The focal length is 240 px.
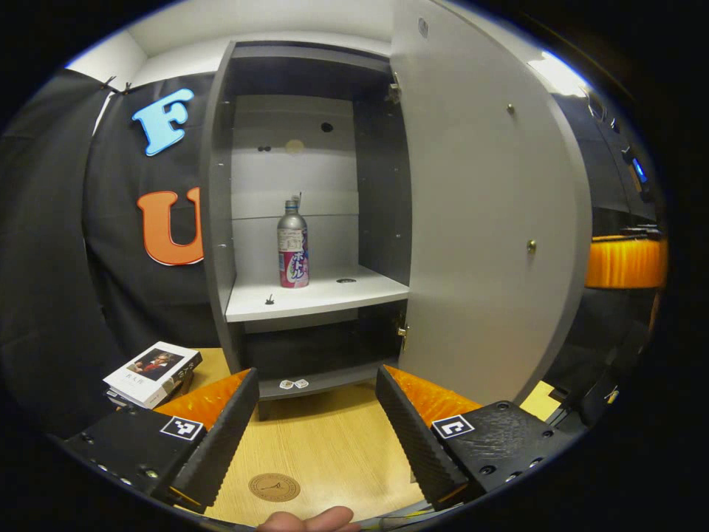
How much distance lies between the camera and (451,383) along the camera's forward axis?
34.3cm

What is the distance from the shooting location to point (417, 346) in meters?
0.43

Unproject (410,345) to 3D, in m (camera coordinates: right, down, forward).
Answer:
(0.119, 0.184, 0.455)

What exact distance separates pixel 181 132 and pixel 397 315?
0.99 metres

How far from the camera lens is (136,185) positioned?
511 millimetres

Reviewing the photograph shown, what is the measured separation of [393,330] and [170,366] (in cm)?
56.1

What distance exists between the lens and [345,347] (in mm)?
564

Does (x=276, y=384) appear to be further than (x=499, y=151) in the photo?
Yes

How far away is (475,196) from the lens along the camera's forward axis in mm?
290

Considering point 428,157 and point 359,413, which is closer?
point 428,157

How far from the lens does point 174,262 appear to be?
62.0 centimetres

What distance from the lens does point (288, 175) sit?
0.57 meters

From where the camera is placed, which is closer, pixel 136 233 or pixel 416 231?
pixel 416 231

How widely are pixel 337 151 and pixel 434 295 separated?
519 millimetres

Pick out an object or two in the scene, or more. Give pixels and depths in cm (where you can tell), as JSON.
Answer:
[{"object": "cabinet", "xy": [295, 185], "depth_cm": 57.8}, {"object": "wooden tabletop", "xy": [324, 451]}]

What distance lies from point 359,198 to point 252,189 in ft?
0.97

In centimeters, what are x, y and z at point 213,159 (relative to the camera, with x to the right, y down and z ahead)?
(-20.2, -18.4, 27.2)

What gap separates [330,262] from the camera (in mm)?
667
